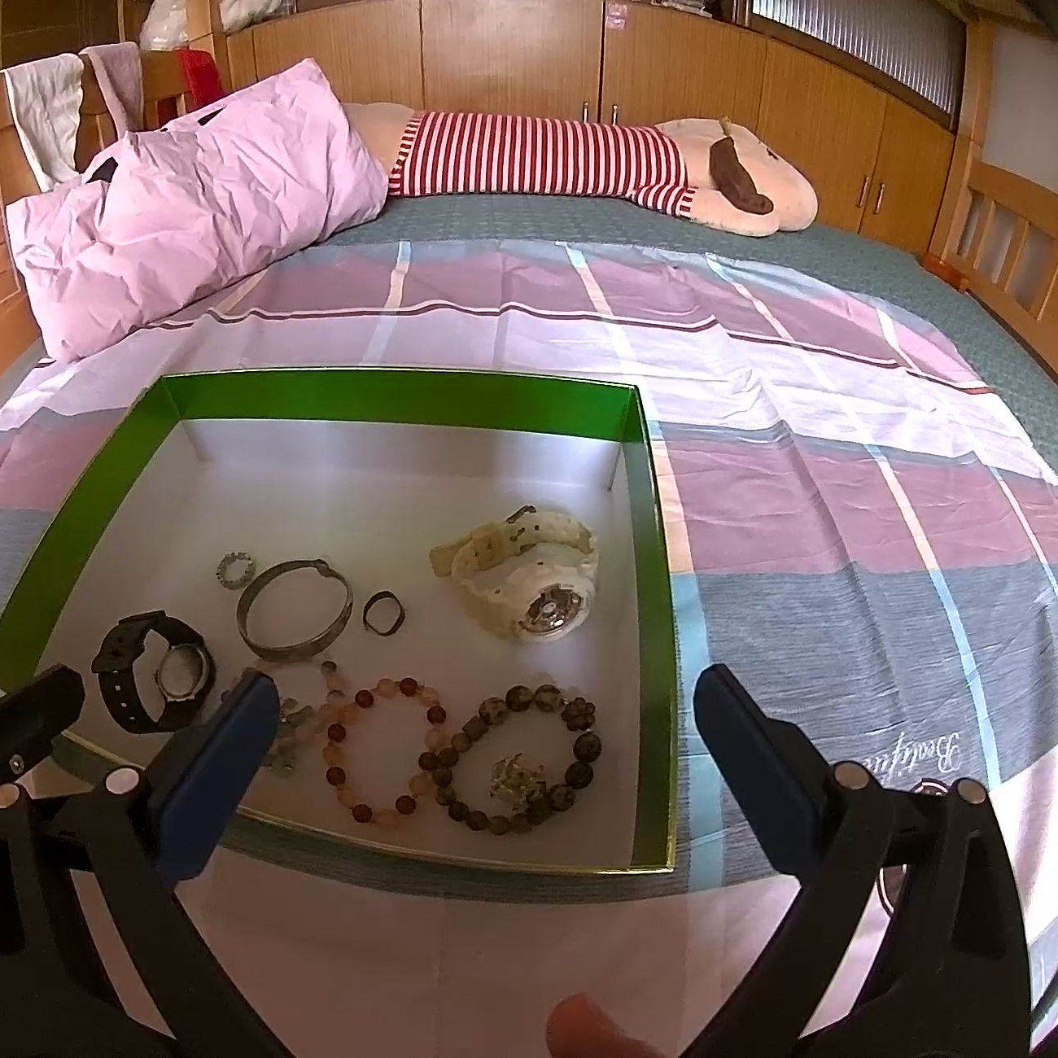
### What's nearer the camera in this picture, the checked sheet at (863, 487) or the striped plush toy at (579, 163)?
checked sheet

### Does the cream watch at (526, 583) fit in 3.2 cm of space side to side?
no

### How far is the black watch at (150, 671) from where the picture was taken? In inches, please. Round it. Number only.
8

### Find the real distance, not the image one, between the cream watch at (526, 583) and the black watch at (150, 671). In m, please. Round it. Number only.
0.19

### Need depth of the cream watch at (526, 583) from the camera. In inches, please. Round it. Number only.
8

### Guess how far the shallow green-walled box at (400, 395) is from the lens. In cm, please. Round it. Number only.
24

